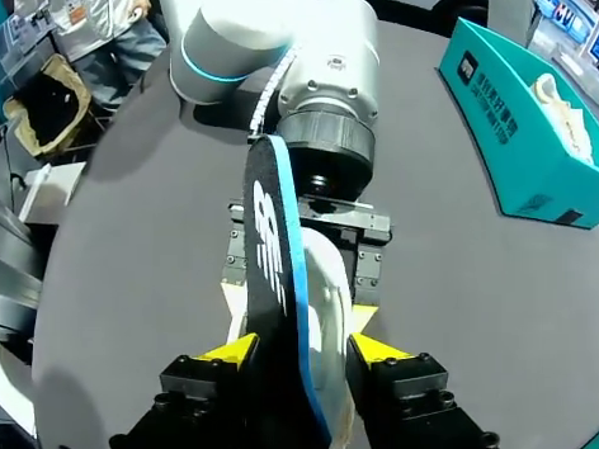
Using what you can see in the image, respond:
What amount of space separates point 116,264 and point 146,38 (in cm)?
101.7

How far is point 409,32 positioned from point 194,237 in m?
0.74

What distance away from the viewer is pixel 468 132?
362mm

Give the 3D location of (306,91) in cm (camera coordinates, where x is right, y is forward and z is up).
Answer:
(0.6, 21.2, 11.4)

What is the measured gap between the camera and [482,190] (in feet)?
1.01

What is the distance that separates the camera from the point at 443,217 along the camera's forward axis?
28.5cm

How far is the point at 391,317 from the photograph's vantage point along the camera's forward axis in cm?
23.4

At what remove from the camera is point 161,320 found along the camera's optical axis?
229 millimetres

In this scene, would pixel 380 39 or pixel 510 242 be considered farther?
pixel 380 39

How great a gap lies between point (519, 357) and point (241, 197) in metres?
0.38

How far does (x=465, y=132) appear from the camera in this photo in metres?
0.36

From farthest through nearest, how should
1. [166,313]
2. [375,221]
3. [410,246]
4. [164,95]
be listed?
[164,95] → [410,246] → [166,313] → [375,221]

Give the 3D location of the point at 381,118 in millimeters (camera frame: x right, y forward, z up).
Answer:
(118, 360, 156)

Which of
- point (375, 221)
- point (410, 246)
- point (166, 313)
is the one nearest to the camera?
point (375, 221)

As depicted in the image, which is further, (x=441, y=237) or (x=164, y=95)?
(x=164, y=95)

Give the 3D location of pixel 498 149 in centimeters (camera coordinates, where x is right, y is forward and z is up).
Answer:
(28.0, 29.6, 11.2)

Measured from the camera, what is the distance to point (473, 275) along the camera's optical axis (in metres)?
0.25

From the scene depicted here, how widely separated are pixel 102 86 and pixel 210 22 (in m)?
1.04

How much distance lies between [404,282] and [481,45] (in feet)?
1.33

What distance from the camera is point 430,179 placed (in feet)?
1.02

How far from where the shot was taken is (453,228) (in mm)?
279

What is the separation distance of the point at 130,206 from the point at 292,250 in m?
0.29

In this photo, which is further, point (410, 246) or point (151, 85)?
point (151, 85)
